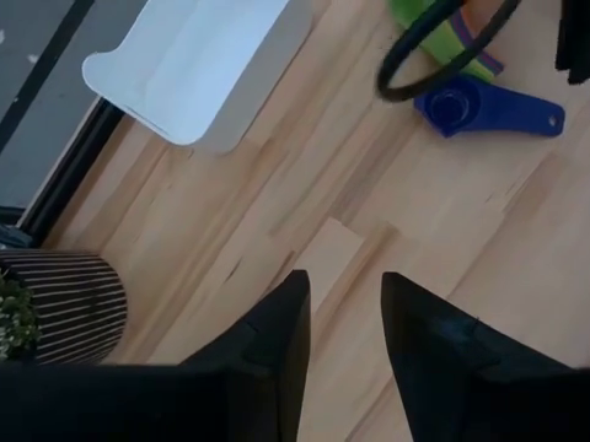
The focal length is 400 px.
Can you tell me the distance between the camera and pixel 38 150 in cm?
150.7

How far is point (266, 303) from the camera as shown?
0.08 metres

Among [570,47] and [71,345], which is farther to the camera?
[71,345]

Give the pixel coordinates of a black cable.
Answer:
(413, 90)

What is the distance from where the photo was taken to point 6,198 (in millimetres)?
1522

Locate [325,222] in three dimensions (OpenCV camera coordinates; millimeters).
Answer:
(30, 2, 390)

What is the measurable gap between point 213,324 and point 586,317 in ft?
1.15

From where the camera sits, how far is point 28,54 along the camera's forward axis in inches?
60.76

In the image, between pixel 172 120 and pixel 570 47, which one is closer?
pixel 570 47

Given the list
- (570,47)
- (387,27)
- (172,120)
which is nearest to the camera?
(570,47)

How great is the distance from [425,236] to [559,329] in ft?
0.47

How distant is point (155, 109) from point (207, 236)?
14.7cm

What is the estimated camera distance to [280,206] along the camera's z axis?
40.1 centimetres

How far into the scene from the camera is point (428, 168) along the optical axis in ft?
1.22

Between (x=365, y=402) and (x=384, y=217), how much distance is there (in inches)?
6.92

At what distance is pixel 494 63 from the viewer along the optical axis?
341 mm

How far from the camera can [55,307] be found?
0.34 meters

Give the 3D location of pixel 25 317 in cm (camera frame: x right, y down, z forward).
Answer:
(-19.5, 7.0, 29.6)
